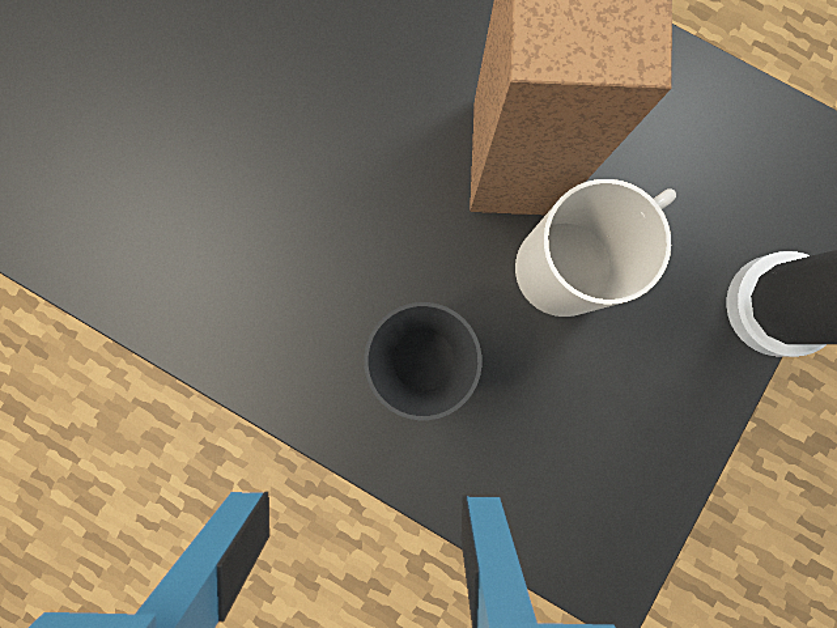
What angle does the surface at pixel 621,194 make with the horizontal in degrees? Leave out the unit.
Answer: 90
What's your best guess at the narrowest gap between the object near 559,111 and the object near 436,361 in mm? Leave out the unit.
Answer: 97
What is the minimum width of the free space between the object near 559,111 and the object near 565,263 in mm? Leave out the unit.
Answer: 6
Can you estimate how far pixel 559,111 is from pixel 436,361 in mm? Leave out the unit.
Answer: 243
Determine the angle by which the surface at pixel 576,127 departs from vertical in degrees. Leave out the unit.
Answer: 0
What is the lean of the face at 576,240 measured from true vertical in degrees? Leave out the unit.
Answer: 90
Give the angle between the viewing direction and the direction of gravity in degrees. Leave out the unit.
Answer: 5
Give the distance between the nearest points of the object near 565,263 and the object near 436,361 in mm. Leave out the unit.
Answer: 64
